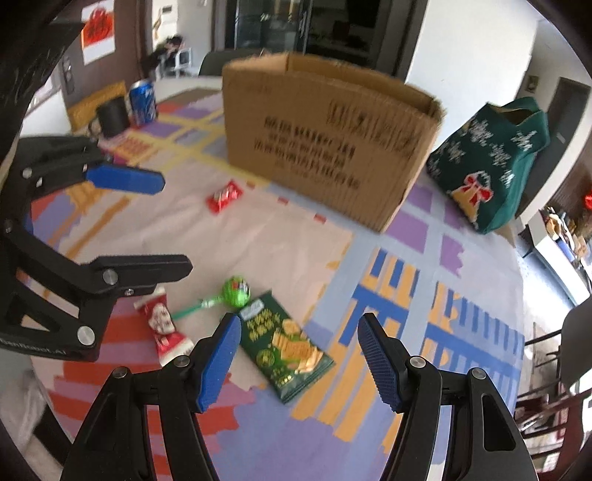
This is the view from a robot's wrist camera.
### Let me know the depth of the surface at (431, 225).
28.5 cm.

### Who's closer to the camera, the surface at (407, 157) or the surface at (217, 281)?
The surface at (407, 157).

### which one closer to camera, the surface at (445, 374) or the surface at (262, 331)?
The surface at (445, 374).

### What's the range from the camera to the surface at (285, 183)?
27.9 cm.

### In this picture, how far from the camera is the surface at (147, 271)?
9.1 cm.

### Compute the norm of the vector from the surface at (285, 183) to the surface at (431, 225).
21.2 cm.

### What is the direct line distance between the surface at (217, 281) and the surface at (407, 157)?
20.8 cm.

